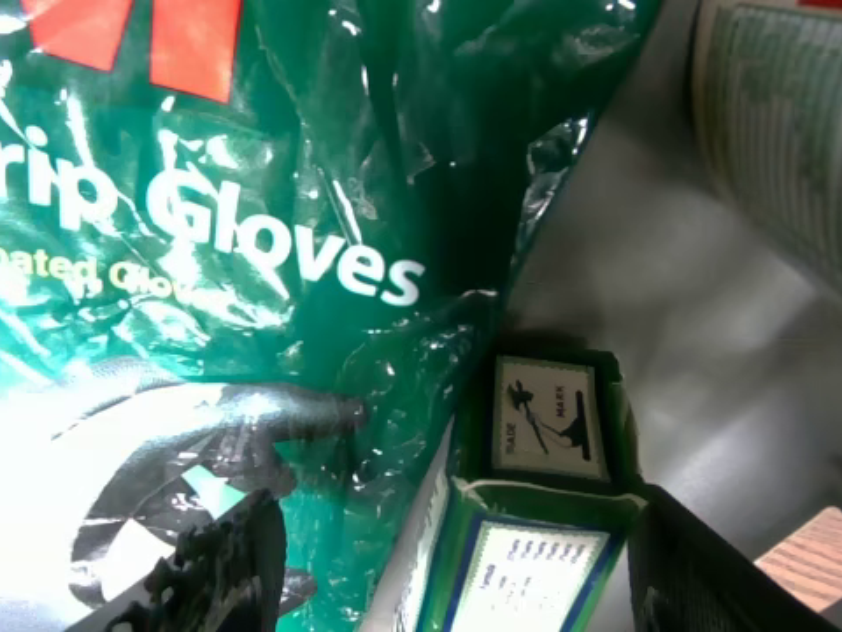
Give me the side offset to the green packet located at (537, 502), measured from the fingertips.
1.2 centimeters to the right
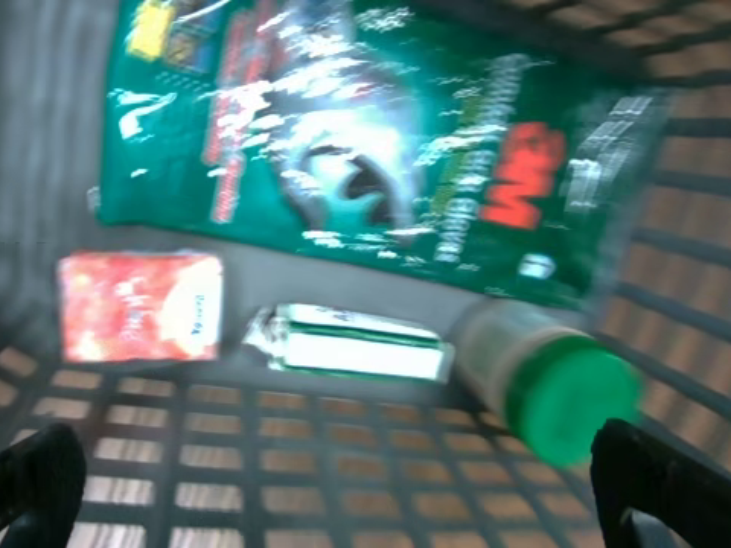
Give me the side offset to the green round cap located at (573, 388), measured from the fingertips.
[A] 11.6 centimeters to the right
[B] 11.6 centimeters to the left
A
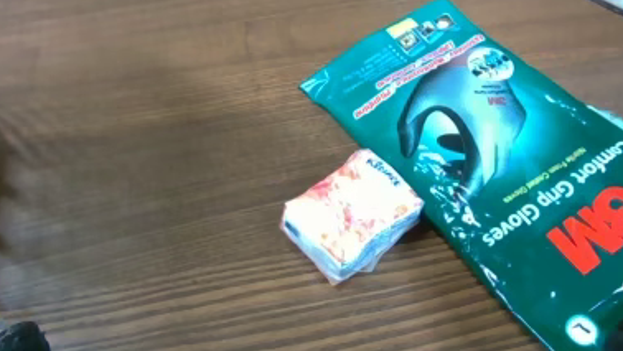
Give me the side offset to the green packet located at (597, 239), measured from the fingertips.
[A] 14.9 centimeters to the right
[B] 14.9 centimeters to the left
A
